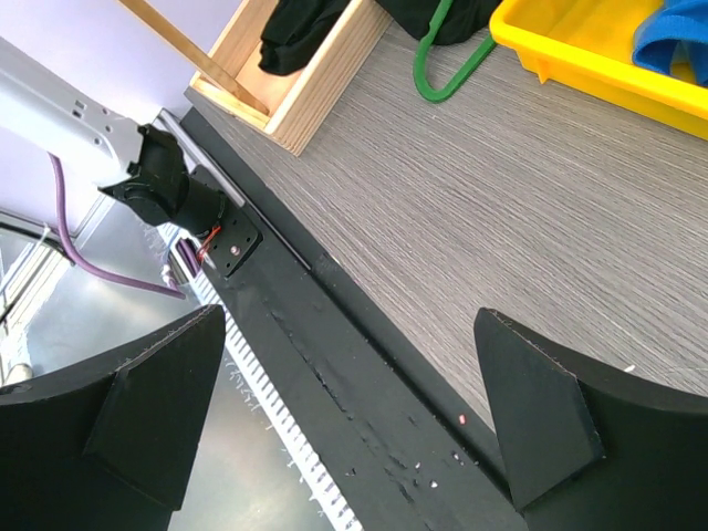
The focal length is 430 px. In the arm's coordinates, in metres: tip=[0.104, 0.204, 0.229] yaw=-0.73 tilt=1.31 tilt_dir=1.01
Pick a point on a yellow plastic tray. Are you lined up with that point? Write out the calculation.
Yellow plastic tray: at (593, 66)
Going straight down, the gripper lands at: (509, 385)
Error right in the image: about 0.099 m
Error up in the image: about 0.201 m
Image right, in the arm's axes = (cos(yaw), sin(yaw)) = (cos(-0.73), sin(-0.73)) = (0.745, -0.667)
Image up, in the arm's axes = (-sin(yaw), cos(yaw)) = (0.667, 0.745)
Move = error right * image right + error up * image up = 0.099 * (0.745, -0.667) + 0.201 * (0.667, 0.745) = (0.208, 0.084) m
Goal = tip + move = (0.104, 0.204) + (0.208, 0.084) = (0.312, 0.288) m
Distance to move = sqrt(0.208^2 + 0.084^2) = 0.224 m
Lined up (within 0.02 m)? 0.224 >= 0.02, so no
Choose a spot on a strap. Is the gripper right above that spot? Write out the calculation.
Strap: at (428, 93)
Going straight down, the gripper lands at: (509, 385)
Error right in the image: about -0.040 m
Error up in the image: about 0.289 m
Image right, in the arm's axes = (cos(yaw), sin(yaw)) = (cos(-0.73), sin(-0.73)) = (0.745, -0.667)
Image up, in the arm's axes = (-sin(yaw), cos(yaw)) = (0.667, 0.745)
Move = error right * image right + error up * image up = -0.040 * (0.745, -0.667) + 0.289 * (0.667, 0.745) = (0.163, 0.242) m
Goal = tip + move = (0.104, 0.204) + (0.163, 0.242) = (0.267, 0.446) m
Distance to move = sqrt(0.163^2 + 0.242^2) = 0.292 m
Lined up (within 0.02 m)? 0.292 >= 0.02, so no
